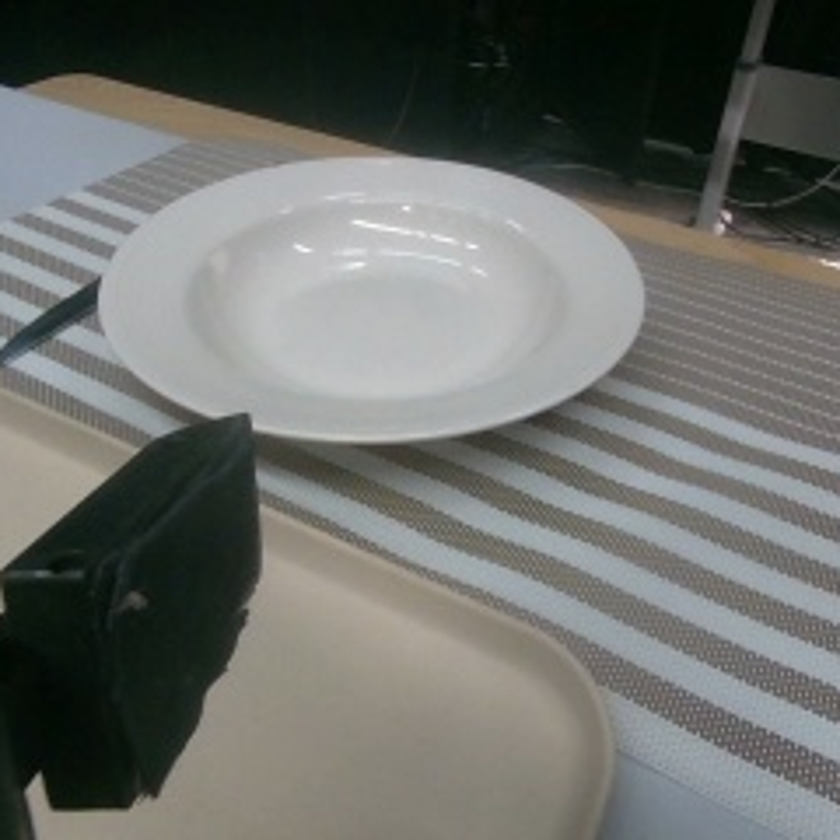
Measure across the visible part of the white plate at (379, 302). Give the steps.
Real span ~ 20.4 cm
Opposite edges: (103, 301), (642, 301)
Span in the image = 642 - 103 = 539 px
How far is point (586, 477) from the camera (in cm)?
27.3
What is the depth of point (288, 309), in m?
0.330
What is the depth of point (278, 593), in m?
0.225
